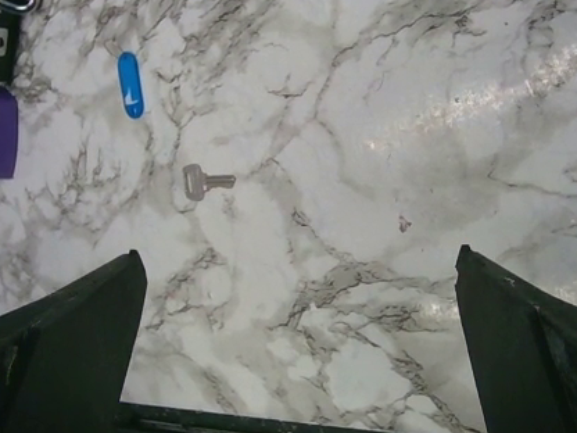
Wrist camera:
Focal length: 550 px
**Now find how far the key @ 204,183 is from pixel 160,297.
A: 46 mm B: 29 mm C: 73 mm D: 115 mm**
D

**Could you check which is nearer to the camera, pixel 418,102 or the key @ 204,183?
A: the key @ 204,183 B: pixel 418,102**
B

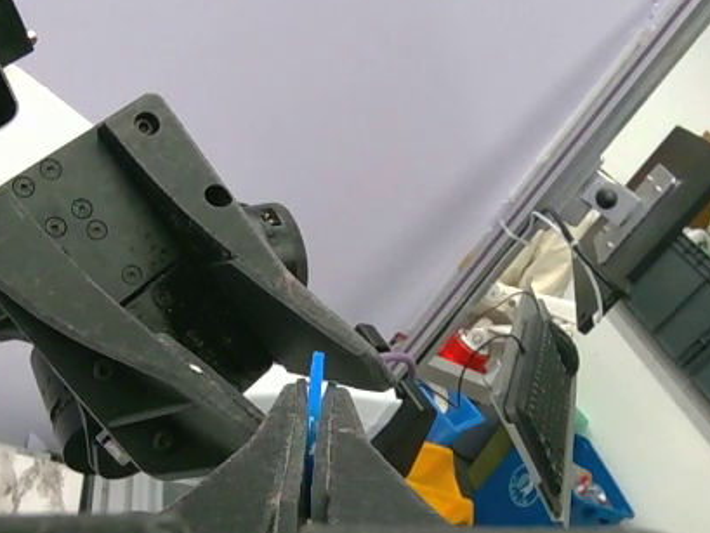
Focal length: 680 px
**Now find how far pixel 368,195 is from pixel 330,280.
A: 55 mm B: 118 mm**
B

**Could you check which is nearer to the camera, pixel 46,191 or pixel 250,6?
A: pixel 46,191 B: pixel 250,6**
A

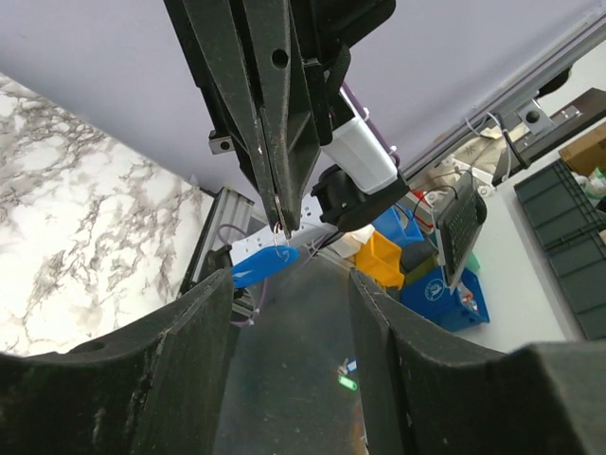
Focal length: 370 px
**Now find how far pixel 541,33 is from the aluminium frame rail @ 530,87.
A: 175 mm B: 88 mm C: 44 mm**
B

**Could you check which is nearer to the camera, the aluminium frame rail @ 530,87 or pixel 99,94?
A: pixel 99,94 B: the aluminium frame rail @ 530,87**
B

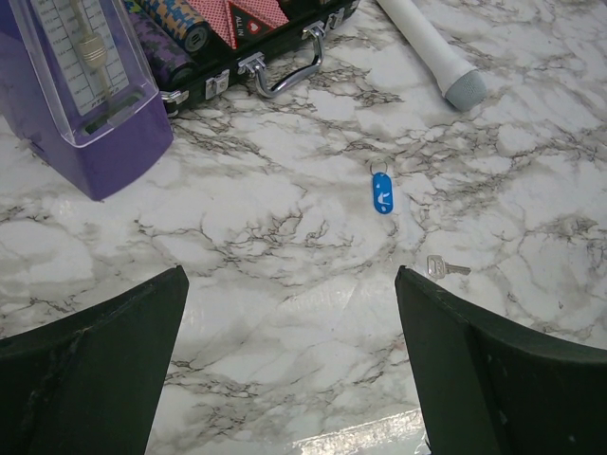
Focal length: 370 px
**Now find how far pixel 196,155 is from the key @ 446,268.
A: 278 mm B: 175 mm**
A

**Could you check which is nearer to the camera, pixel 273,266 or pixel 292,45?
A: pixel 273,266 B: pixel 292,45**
A

